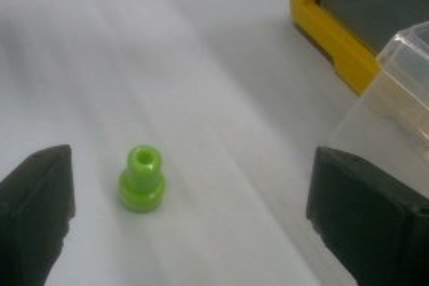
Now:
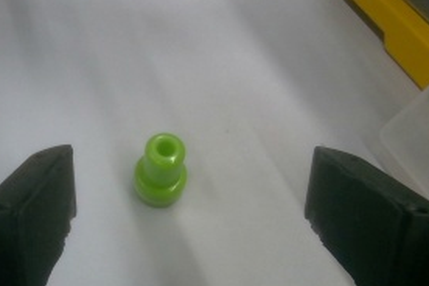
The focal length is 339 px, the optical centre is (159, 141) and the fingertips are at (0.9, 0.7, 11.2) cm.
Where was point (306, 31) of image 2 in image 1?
[267, 58]
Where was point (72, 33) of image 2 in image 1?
[60, 64]
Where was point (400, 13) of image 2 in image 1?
[343, 40]
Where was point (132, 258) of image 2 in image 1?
[120, 259]
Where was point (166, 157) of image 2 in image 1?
[145, 165]
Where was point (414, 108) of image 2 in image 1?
[355, 113]
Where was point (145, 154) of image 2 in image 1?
[127, 165]
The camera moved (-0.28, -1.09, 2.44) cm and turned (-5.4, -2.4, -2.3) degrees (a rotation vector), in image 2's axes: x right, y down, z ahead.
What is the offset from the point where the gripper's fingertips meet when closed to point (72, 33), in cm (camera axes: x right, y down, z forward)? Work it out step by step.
Match in image 1: (60, 64)
Lens distortion: small
Corrected for the turn = (60, 64) rotated by (5.4, 2.4, 2.3) degrees = (77, 27)
Shift in y = 27 − 33 = -6 px, too small to triangulate
Estimated depth ≈ 22.7 cm
Right of the camera = (x − centre x) × depth ÷ focal length = (72 − 159) × 22.7 ÷ 339 = -5.8 cm
Down from the camera = (y − centre y) × depth ÷ focal length = (33 − 141) × 22.7 ÷ 339 = -7.2 cm
From the fingertips = (right, down, depth) − fingertips = (-5.8, -7.2, 22.7) − (0.9, 0.7, 11.2) = (-6.7, -7.9, 11.5) cm
Between the fingers? no
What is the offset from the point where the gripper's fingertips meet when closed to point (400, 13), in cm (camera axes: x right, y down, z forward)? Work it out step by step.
Match in image 1: (343, 40)
Lens distortion: small
Corrected for the turn = (343, 40) rotated by (5.4, 2.4, 2.3) degrees = (373, 9)
Shift in x = 373 − 400 = -27 px
Pixels from centre = 373 − 159 = 214 px
Depth = (focal length × move right − pixels from centre × move ahead) ÷ shift = (339 × (-0.28) − 214 × 2.44) ÷ (-27) = (-94.92 − 522.16) ÷ (-27) = -617.08 ÷ (-27) = 22.9 cm
Right of the camera ≈ 16.4 cm
Down from the camera ≈ -8.8 cm
From the fingertips = (right, down, depth) − fingertips = (16.4, -8.8, 22.9) − (0.9, 0.7, 11.2) = (15.5, -9.5, 11.7) cm
Between the fingers? no
